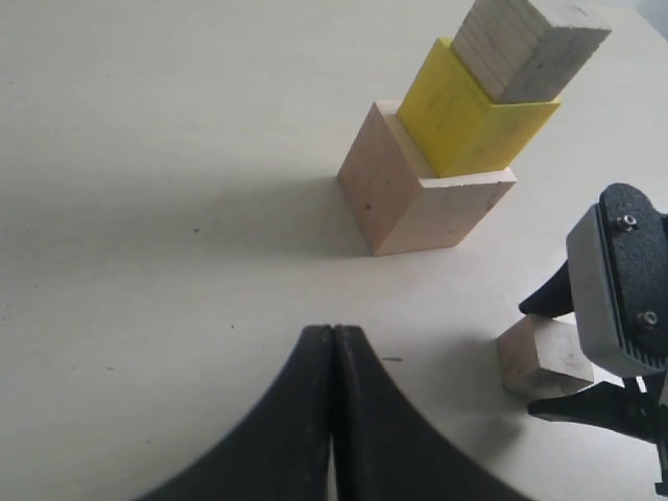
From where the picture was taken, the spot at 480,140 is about 304 mm away.
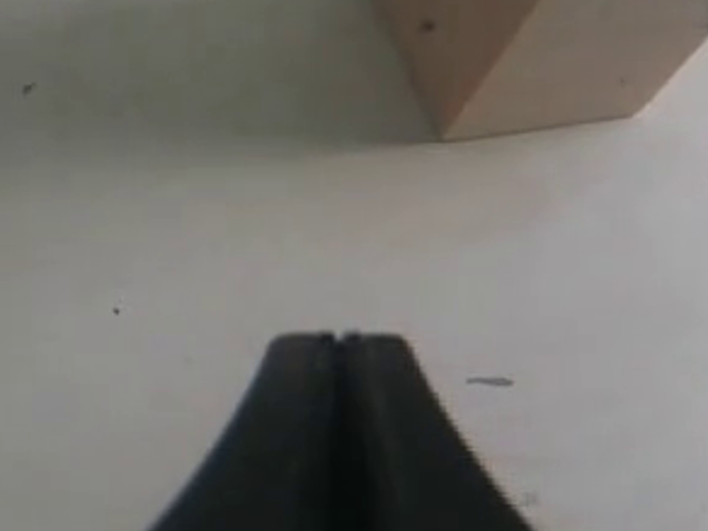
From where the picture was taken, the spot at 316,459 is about 94 mm away.
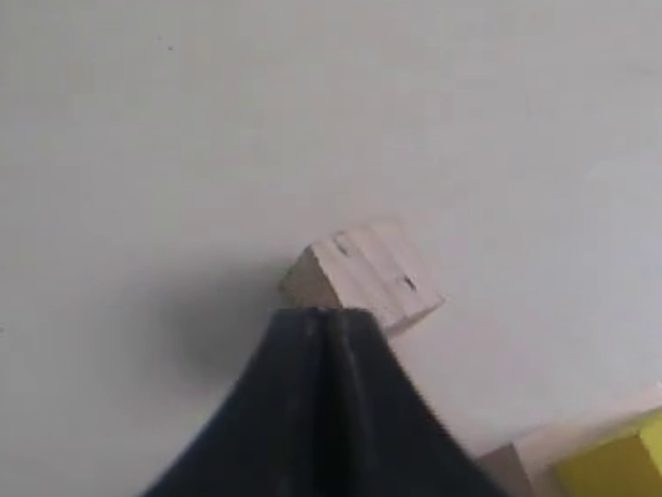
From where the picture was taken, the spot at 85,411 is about 397 mm away.
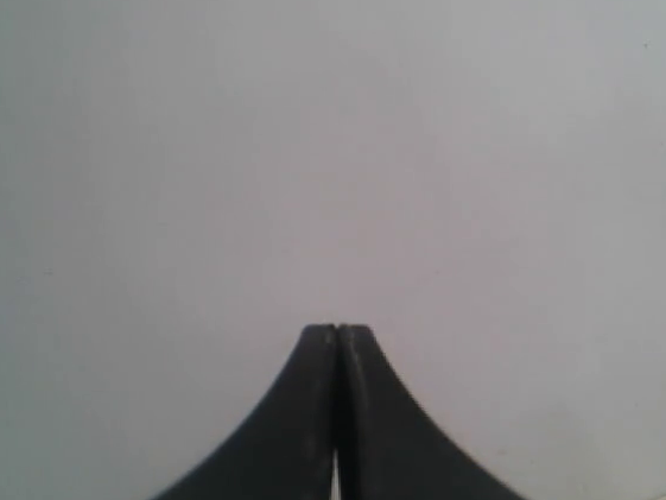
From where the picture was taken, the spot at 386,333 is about 654 mm away.
